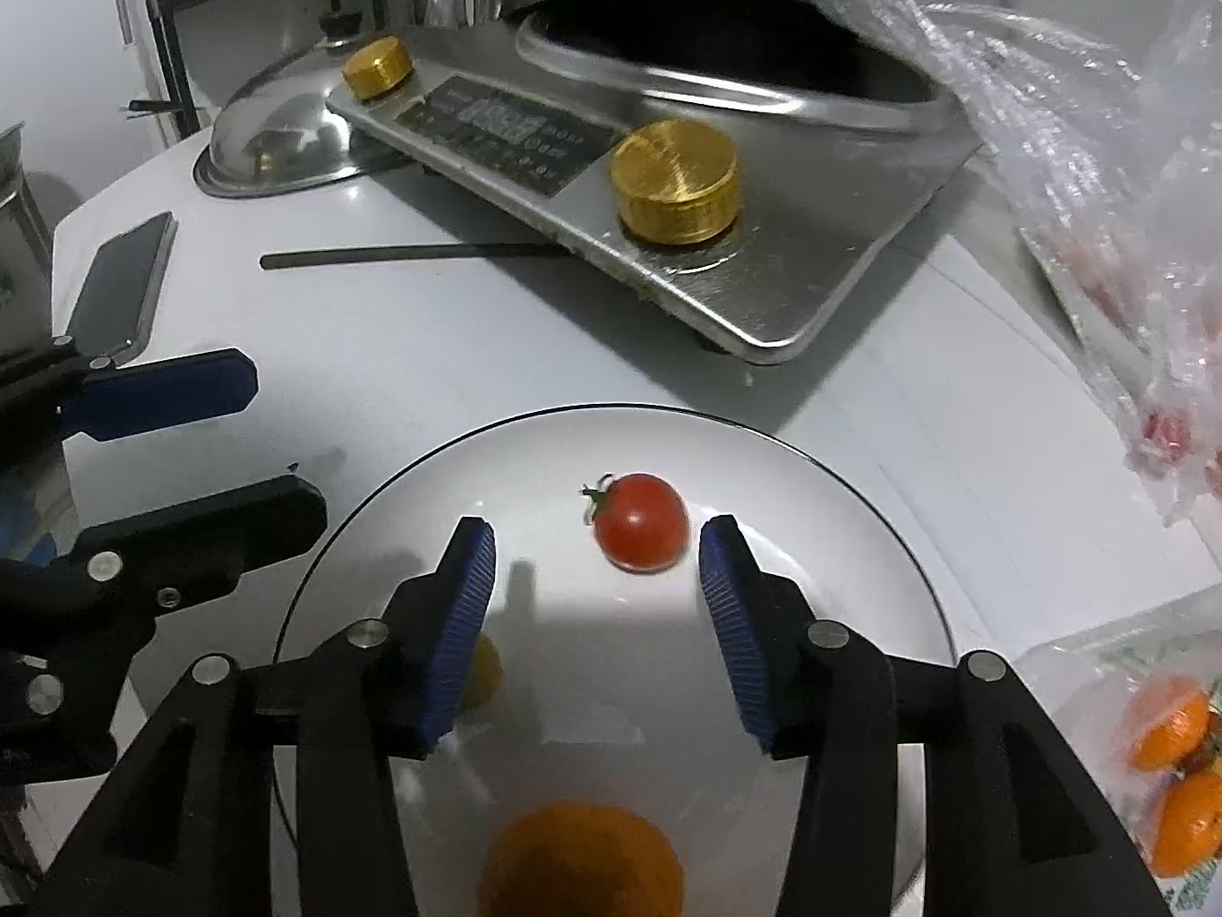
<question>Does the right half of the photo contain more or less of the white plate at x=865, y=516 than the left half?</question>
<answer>more</answer>
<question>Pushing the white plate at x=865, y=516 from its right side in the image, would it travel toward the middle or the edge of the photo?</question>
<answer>the middle</answer>
